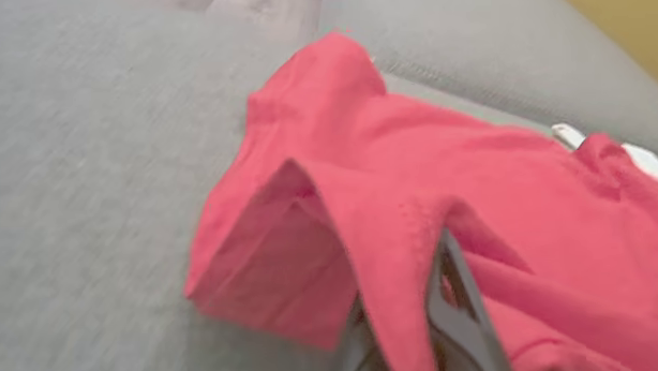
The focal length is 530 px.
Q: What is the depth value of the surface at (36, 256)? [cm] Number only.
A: 17
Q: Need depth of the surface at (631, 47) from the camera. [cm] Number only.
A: 102
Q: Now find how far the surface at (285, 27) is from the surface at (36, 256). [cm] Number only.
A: 134
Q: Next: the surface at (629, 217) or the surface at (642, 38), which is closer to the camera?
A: surface at (629, 217)
